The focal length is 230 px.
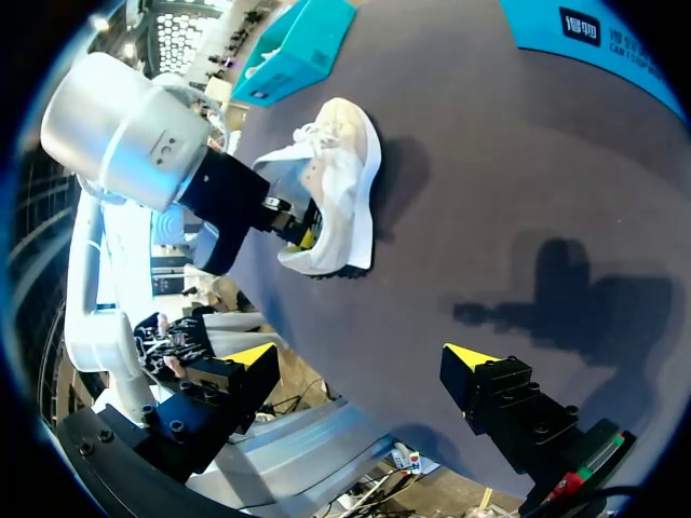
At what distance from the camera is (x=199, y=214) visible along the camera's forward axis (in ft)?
0.537

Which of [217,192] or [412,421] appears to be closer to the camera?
[217,192]

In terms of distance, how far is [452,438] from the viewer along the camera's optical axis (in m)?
0.241

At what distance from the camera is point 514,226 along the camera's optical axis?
7.94 inches

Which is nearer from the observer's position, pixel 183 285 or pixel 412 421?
pixel 412 421

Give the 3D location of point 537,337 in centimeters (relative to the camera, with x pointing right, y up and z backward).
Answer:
(19.2, -7.9, -18.4)

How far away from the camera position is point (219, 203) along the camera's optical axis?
17.1cm

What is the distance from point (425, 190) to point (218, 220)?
23.9cm

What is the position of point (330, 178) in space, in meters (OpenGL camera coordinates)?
(-0.036, 0.104, -0.259)

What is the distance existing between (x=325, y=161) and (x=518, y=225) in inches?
9.25

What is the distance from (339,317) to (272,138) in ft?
1.751

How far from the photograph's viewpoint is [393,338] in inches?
12.21

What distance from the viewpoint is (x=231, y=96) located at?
1.608ft

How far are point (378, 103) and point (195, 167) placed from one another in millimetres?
303

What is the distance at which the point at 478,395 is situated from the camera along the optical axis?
6.9cm

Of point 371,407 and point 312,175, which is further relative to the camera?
point 371,407

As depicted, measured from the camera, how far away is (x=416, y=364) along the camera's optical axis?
28.6cm

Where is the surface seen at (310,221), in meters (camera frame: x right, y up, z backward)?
(-0.065, 0.056, -0.285)

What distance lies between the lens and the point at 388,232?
31.1cm

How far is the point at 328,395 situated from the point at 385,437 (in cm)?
48.9

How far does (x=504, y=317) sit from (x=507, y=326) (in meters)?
0.011

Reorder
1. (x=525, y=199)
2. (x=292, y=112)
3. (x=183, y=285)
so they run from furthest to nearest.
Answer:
(x=183, y=285), (x=292, y=112), (x=525, y=199)

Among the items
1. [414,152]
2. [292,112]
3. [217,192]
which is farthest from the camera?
[292,112]
